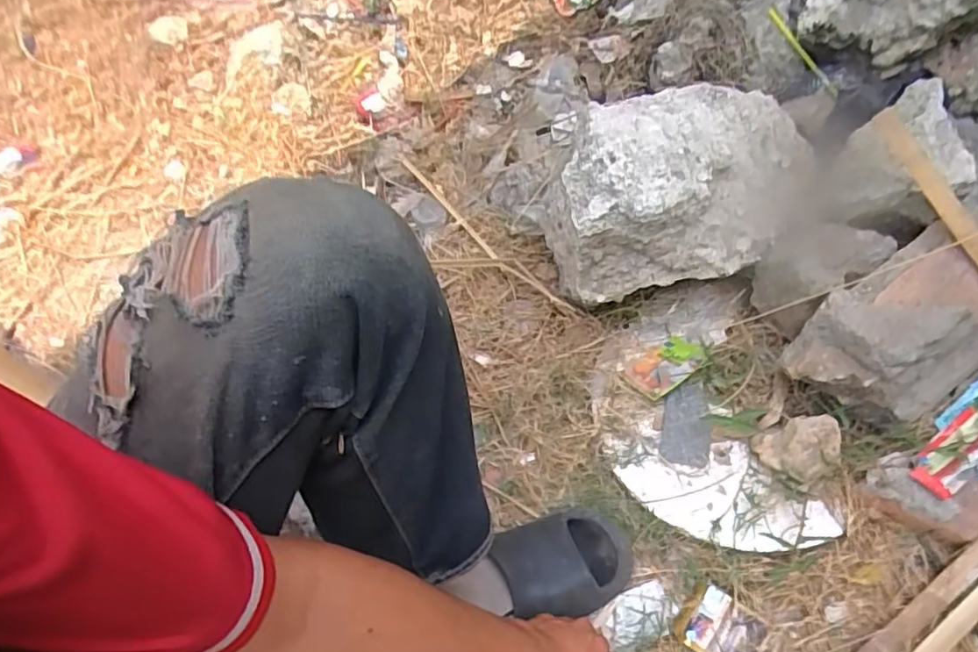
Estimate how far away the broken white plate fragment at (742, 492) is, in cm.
74.2
